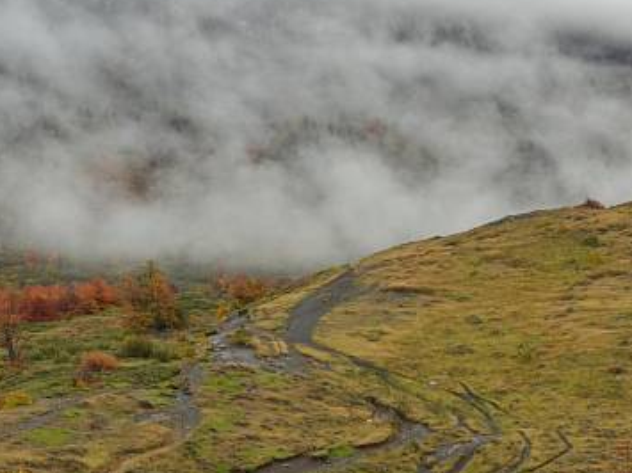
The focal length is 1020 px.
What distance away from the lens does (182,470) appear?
58.9 metres

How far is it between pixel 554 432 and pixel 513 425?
3.69 metres

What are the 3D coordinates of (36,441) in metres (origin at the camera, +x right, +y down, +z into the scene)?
(-16.68, 12.38, 61.54)

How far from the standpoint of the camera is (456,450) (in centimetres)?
6612

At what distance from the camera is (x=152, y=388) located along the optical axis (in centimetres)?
7460

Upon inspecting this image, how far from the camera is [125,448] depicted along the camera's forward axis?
202 feet

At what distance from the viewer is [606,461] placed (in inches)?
2334

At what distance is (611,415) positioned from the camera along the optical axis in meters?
70.5

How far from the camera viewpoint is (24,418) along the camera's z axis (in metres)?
67.2

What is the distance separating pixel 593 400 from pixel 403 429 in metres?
14.8

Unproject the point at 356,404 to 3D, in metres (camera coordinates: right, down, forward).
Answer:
(3.05, 12.60, 75.41)

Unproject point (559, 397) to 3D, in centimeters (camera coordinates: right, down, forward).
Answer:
(1860, 1230, 7616)

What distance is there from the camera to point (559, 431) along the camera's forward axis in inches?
2682

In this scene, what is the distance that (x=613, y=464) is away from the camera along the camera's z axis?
57971 mm
